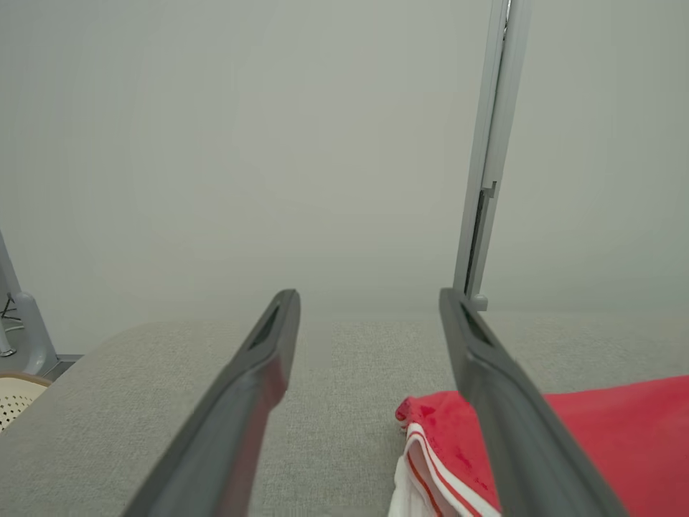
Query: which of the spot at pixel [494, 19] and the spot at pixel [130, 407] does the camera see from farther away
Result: The spot at pixel [494, 19]
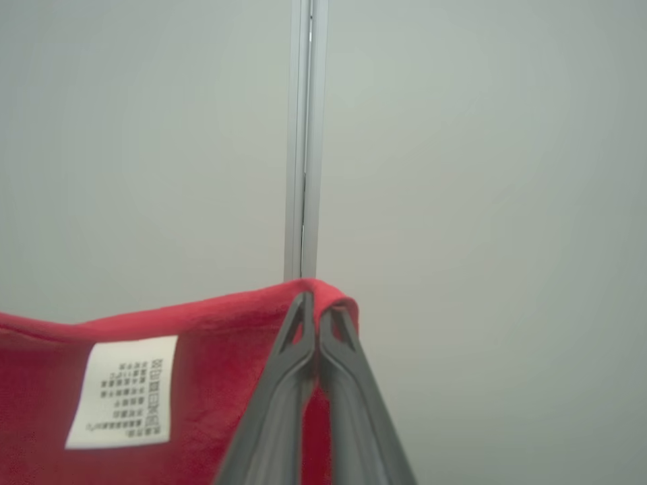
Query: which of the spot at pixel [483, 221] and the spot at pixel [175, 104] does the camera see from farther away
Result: The spot at pixel [175, 104]
